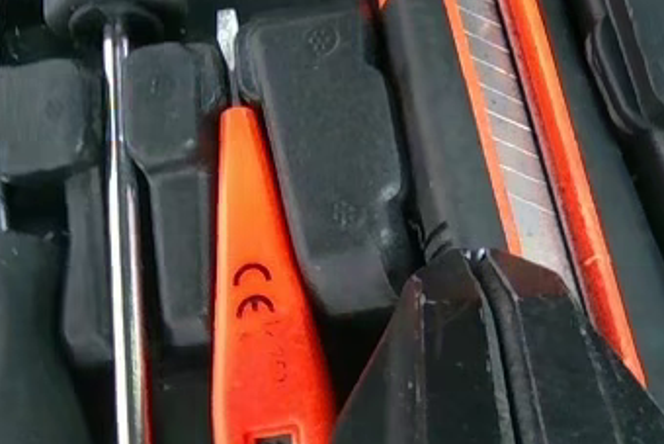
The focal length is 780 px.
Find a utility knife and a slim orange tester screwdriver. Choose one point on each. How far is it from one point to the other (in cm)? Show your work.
Utility knife: pixel (473, 22), depth ≈ 12.3 cm
Slim orange tester screwdriver: pixel (268, 431), depth ≈ 10.7 cm
Offset in the image plane ≈ 6.8 cm
Depth offset = 12.3 - 10.7 = 1.6 cm
Total distance = sqrt(offset in the image plane^2 + depth offset^2) = sqrt(6.8^2 + 1.6^2) = 7.0 cm
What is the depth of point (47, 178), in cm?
12.1
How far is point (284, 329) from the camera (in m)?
0.111
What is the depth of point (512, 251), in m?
0.109
